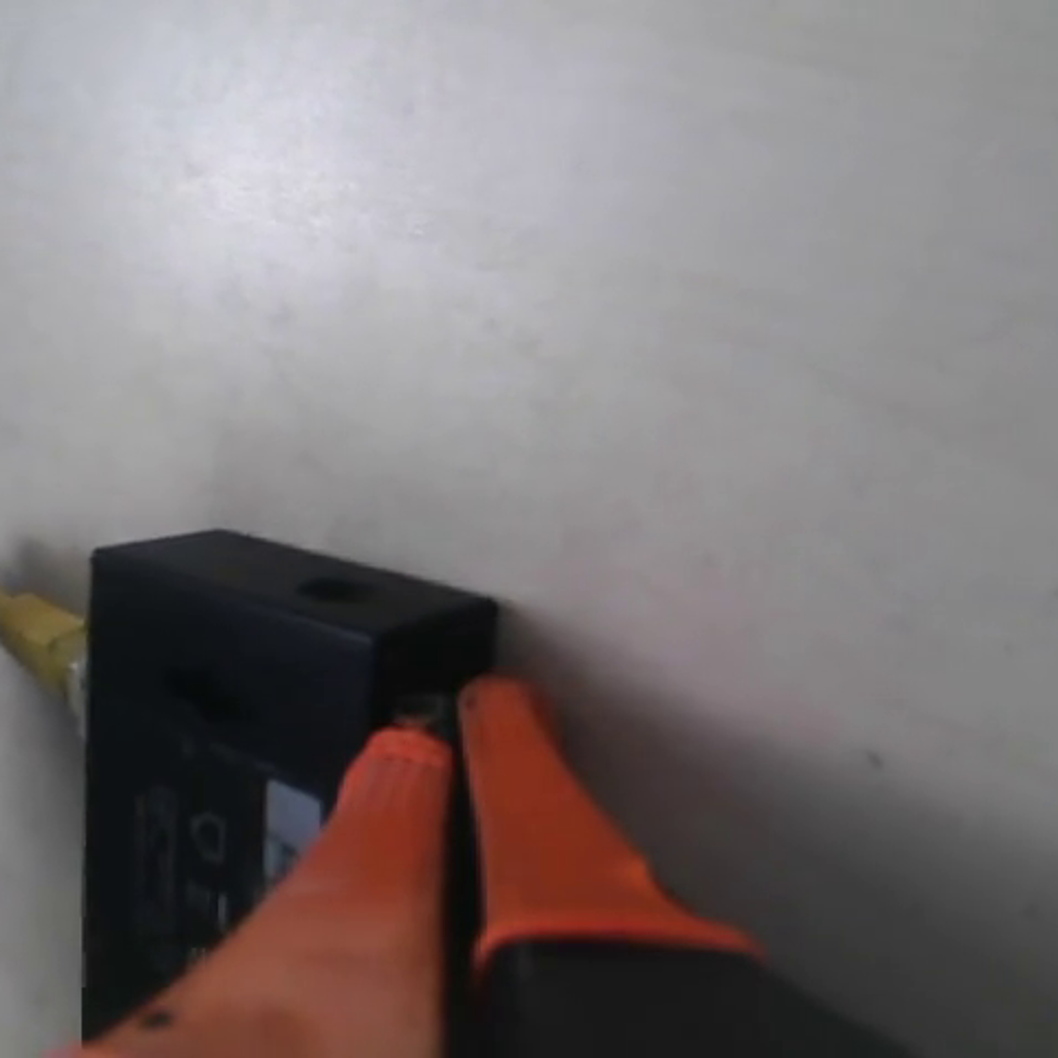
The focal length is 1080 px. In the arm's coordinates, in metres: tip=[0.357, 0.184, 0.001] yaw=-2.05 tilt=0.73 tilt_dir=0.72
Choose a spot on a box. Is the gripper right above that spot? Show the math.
Box: pixel (221, 662)
Spot straight below the gripper: (527, 757)
Gap right in the image ~ -0.025 m
Gap up in the image ~ 0.012 m
Image right, in the arm's axes = (cos(yaw), sin(yaw)) = (cos(-2.05), sin(-2.05)) = (-0.461, -0.887)
Image up, in the arm's axes = (-sin(yaw), cos(yaw)) = (0.887, -0.461)
Move = gap right * image right + gap up * image up = -0.025 * (-0.461, -0.887) + 0.012 * (0.887, -0.461) = (0.022, 0.017) m
Target = tip + move = (0.357, 0.184) + (0.022, 0.017) = (0.379, 0.201) m
Distance to move = sqrt(0.022**2 + 0.017**2) = 0.028 m
Lined up (within 0.02 m)? 0.028 >= 0.02, so no
